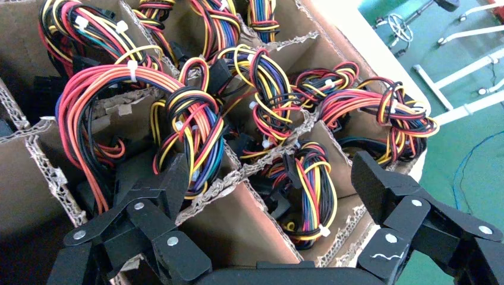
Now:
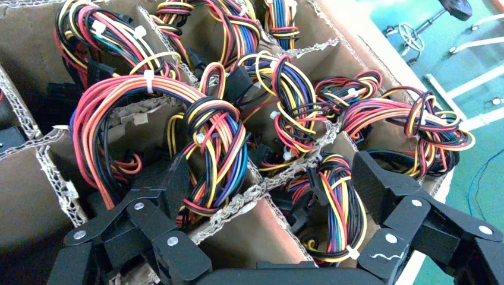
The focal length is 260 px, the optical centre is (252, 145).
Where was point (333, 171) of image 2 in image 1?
[306, 156]
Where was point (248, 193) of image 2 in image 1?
[227, 178]
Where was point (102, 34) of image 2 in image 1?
[85, 28]
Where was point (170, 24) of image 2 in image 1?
[152, 19]
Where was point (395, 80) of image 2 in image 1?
[372, 71]
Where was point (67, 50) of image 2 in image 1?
[52, 44]
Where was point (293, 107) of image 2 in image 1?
[270, 97]
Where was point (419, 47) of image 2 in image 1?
[408, 38]
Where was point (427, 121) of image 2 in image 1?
[396, 110]
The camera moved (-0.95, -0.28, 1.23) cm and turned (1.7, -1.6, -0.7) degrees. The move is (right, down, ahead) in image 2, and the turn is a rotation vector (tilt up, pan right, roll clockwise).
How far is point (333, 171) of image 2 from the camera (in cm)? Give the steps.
Same point in image 1: (306, 156)
Lens distortion: small
Without the rotation = (306, 156) rotated by (-1.7, 1.6, 0.7) degrees = (314, 165)
Shift in x = 314 − 333 = -19 px
Pixels from centre = 314 − 252 = 62 px
Depth = (focal length × move right − pixels from centre × move ahead) / shift = (260 × (-0.95) − 62 × 1.23) / (-19) = (-247 − 76.26) / (-19) = -323.26 / (-19) = 17.0 cm
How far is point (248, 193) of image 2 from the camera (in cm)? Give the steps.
Same point in image 1: (227, 178)
Lens distortion: small
Without the rotation = (227, 178) rotated by (-1.7, 1.6, 0.7) degrees = (234, 186)
Shift in x = 234 − 248 = -14 px
Pixels from centre = 234 − 252 = -18 px
Depth = (focal length × move right − pixels from centre × move ahead) / shift = (260 × (-0.95) − (-18) × 1.23) / (-14) = (-247 − (-22.14)) / (-14) = -224.86 / (-14) = 16.1 cm
